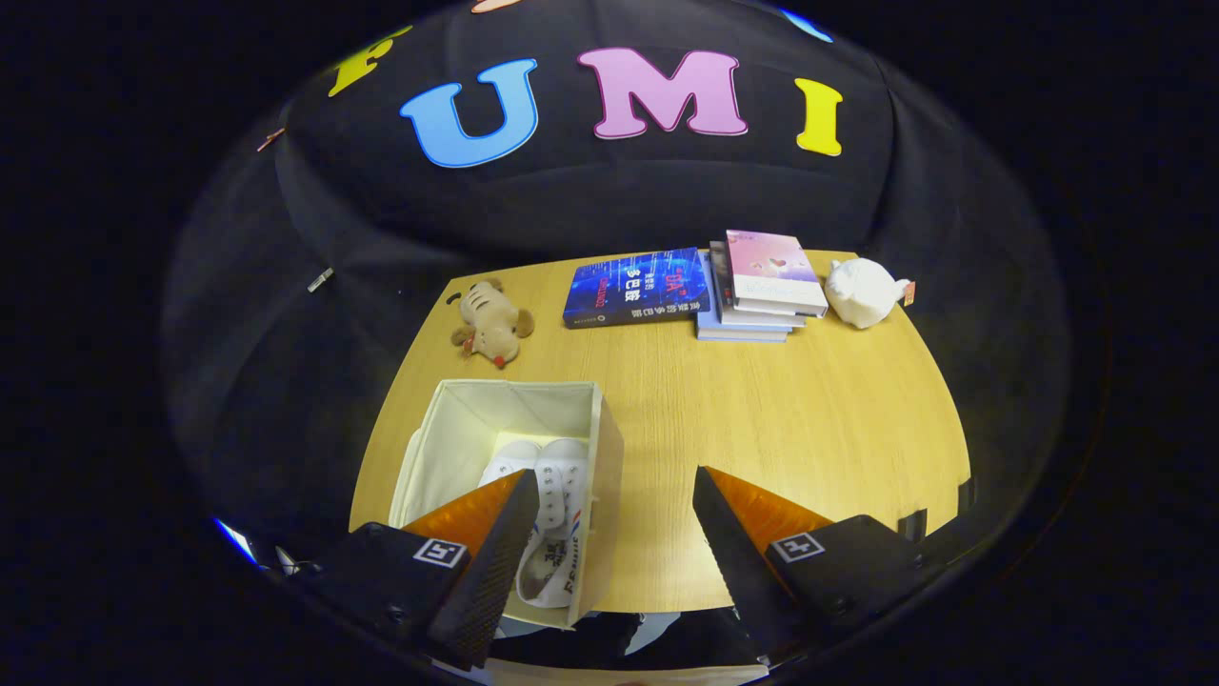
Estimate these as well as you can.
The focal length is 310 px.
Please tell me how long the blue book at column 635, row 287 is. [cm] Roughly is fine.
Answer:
Approx. 27 cm
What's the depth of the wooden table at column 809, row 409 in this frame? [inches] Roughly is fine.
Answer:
Approx. 16 in
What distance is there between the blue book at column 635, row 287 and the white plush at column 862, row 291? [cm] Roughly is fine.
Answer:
Approx. 43 cm
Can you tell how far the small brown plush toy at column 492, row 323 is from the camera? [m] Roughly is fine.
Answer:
Approx. 0.55 m
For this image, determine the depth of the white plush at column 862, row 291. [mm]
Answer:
Approx. 423 mm
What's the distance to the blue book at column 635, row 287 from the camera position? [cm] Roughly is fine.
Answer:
Approx. 56 cm
